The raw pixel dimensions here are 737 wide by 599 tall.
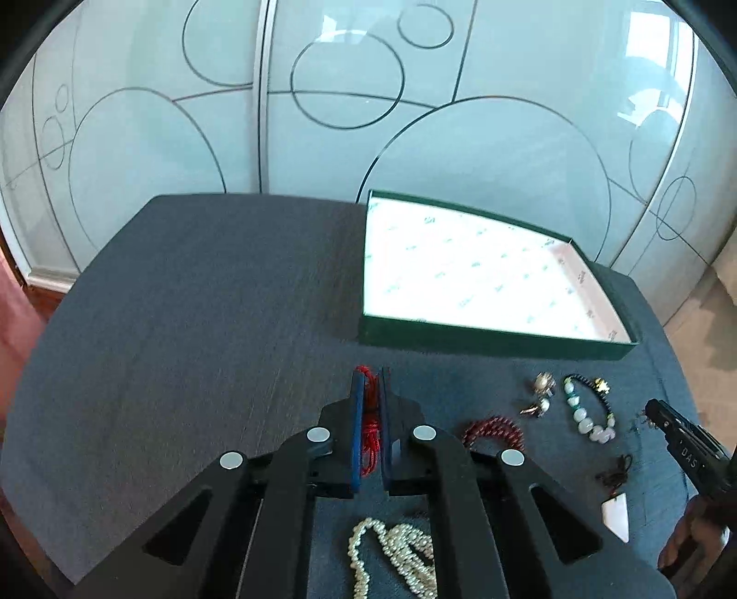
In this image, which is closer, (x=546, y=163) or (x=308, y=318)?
(x=308, y=318)

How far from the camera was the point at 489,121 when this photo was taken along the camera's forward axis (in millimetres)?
305

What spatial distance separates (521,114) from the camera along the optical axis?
289 millimetres

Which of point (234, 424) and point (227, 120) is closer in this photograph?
point (234, 424)

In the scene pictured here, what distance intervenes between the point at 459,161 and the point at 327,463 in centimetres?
41.1

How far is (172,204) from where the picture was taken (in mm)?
329

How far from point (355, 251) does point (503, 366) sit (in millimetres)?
185

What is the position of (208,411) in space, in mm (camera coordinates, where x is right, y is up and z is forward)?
(-109, -70, 158)

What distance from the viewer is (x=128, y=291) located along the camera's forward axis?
0.691 feet

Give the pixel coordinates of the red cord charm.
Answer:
(370, 431)

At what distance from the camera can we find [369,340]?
0.692 ft

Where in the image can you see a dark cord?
(615,479)

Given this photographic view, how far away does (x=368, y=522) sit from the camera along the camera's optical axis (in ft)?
0.411

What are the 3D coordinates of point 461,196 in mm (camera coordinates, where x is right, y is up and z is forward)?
(140, 173, 399)

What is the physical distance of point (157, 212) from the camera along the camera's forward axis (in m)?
0.312

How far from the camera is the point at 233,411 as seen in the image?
0.533ft

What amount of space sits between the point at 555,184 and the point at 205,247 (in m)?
0.513

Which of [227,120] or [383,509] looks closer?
[383,509]

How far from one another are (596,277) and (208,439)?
47.3 cm
